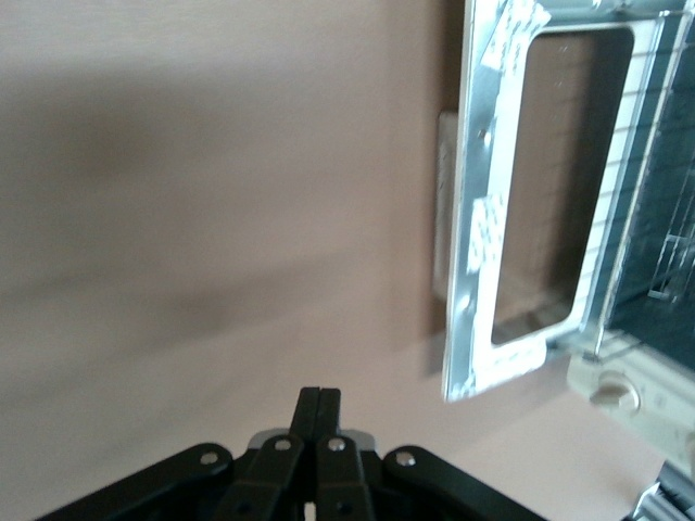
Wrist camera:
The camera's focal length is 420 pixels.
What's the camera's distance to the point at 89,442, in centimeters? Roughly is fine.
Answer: It's roughly 25 cm from the lens.
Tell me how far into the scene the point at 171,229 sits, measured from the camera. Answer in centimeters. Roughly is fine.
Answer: About 22 cm.
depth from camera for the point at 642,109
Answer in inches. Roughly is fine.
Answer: Approximately 11 in.
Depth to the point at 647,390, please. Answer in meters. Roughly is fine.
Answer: Close to 0.34 m.
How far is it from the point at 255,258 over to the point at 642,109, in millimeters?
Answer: That's roughly 282 mm.
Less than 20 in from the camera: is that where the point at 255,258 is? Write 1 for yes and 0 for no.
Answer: 1
